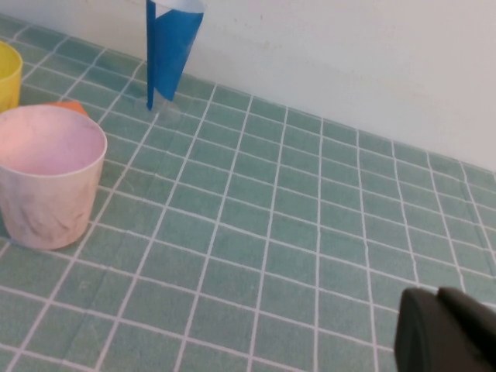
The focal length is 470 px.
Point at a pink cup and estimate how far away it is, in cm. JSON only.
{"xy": [52, 146], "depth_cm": 36.7}
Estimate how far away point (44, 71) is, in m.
0.53
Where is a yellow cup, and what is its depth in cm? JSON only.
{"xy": [11, 87], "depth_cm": 37.5}
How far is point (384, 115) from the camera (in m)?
0.62
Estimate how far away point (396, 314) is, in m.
0.42
